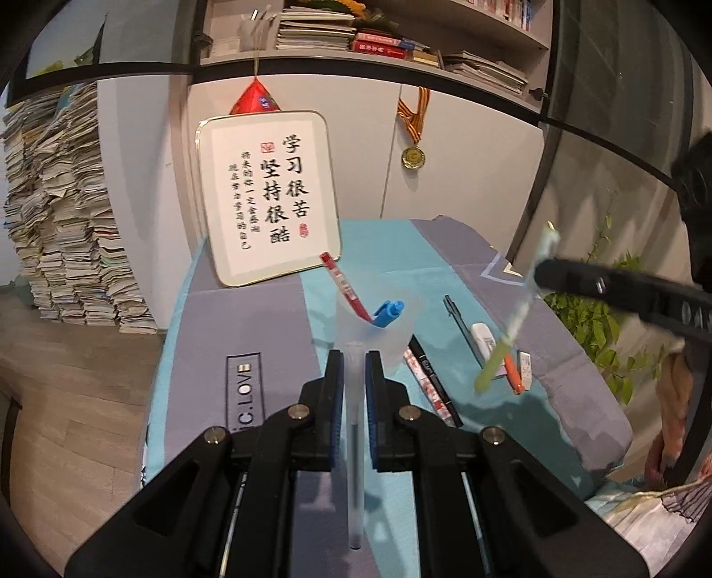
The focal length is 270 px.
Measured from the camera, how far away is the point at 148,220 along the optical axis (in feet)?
1.788

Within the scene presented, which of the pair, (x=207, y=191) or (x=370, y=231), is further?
(x=370, y=231)

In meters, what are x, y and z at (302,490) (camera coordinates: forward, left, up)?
(0.174, 0.045, -0.163)

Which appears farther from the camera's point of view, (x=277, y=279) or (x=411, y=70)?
(x=411, y=70)

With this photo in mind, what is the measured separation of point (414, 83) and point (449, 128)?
0.509 feet

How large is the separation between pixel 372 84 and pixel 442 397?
65.3cm

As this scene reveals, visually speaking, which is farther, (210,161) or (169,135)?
(169,135)

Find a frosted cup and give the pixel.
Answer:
[392, 343]

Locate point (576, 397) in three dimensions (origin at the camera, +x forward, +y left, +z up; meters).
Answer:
(0.254, -0.291, -0.143)

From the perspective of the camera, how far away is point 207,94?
44.1cm

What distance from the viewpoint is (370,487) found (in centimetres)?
18.3

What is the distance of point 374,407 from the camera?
0.082 metres

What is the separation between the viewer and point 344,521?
0.157m

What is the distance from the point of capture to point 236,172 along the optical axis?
315mm

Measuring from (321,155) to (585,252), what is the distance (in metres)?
0.838

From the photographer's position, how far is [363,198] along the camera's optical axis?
714mm

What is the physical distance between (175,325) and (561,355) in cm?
53.3

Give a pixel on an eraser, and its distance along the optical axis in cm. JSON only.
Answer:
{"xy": [483, 336], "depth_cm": 31.0}

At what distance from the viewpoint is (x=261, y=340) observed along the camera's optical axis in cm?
29.1

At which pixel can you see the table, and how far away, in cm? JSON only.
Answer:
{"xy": [556, 378], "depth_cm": 27.9}
